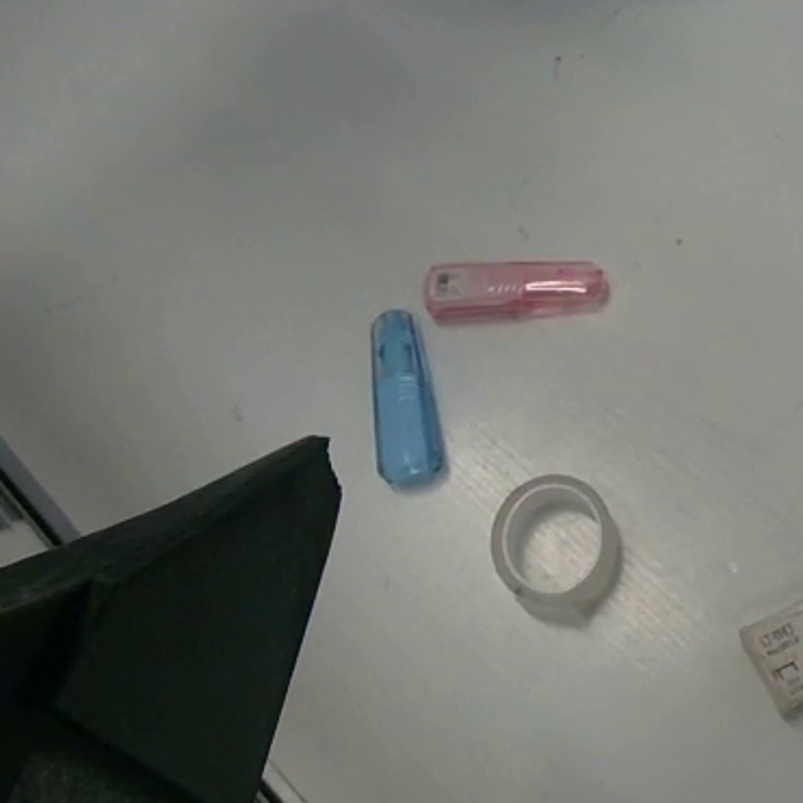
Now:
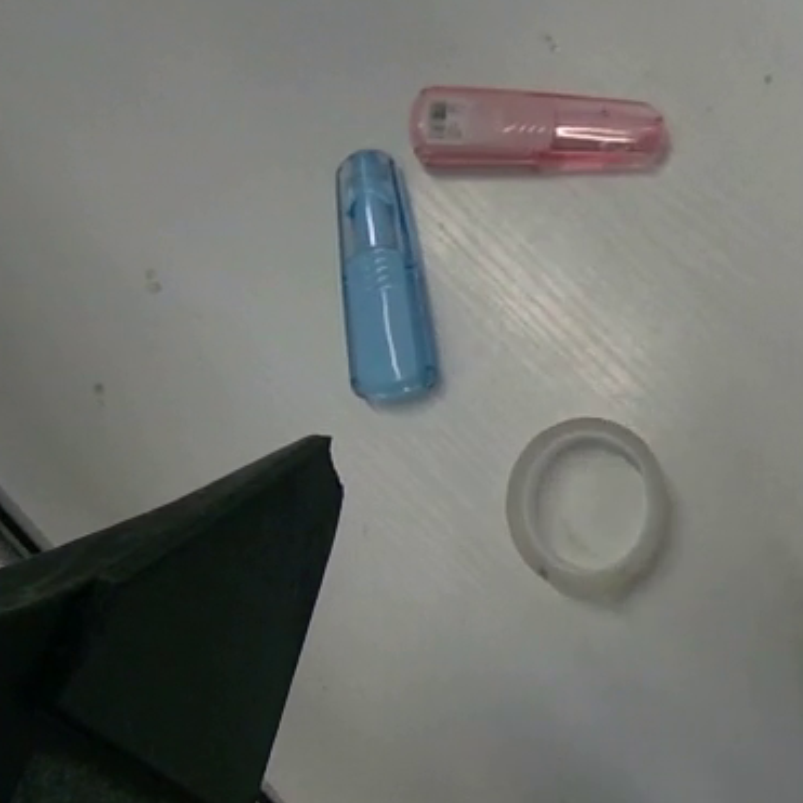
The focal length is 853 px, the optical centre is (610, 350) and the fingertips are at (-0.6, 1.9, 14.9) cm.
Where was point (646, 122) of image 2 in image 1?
[590, 275]
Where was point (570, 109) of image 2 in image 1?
[536, 271]
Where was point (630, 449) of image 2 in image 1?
[585, 496]
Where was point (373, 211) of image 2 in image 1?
[396, 348]
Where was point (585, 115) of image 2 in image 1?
[547, 274]
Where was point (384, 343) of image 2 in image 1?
[401, 436]
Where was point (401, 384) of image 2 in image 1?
[412, 465]
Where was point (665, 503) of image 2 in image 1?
[617, 541]
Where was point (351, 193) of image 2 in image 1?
[381, 339]
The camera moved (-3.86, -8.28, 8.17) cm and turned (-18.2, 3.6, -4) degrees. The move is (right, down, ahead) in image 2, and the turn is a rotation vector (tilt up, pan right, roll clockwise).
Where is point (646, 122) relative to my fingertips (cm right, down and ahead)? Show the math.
Match in image 1: (590, 275)
Lens distortion: small
Corrected for the turn = (590, 275) rotated by (18.2, -3.6, 4) degrees = (548, -20)
Disparity in y = -20 - 122 = -142 px
Pixels from centre = -20 - 350 = -370 px
Depth = (focal length * move down - pixels from centre * move ahead) / disparity = (853 * (-8.28) - (-370) * 8.17) / (-142) = (-7062.84 - (-3022.9)) / (-142) = -4039.94 / (-142) = 28.5 cm
Right of the camera = (x - centre x) * depth / focal length = (646 - 610) * 28.5 / 853 = 1.2 cm
Down from the camera = (y - centre y) * depth / focal length = (122 - 350) * 28.5 / 853 = -7.6 cm
Offset = (right, down, depth) - fingertips = (1.2, -7.6, 28.5) - (-0.6, 1.9, 14.9) = (1.8, -9.5, 13.6) cm
Is that point where the fingertips would close? no
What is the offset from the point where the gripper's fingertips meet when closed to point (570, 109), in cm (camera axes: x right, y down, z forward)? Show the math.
Match in image 1: (536, 271)
Lens distortion: small
Corrected for the turn = (536, 271) rotated by (18.2, -3.6, 4) degrees = (489, -30)
Disparity in y = -30 - 109 = -139 px
Pixels from centre = -30 - 350 = -380 px
Depth = (focal length * move down - pixels from centre * move ahead) / disparity = (853 * (-8.28) - (-380) * 8.17) / (-139) = (-7062.84 - (-3104.6)) / (-139) = -3958.24 / (-139) = 28.5 cm
Right of the camera = (x - centre x) * depth / focal length = (570 - 610) * 28.5 / 853 = -1.3 cm
Down from the camera = (y - centre y) * depth / focal length = (109 - 350) * 28.5 / 853 = -8.1 cm
Offset = (right, down, depth) - fingertips = (-1.3, -8.1, 28.5) - (-0.6, 1.9, 14.9) = (-0.7, -10.0, 13.6) cm
Is that point where the fingertips would close? no
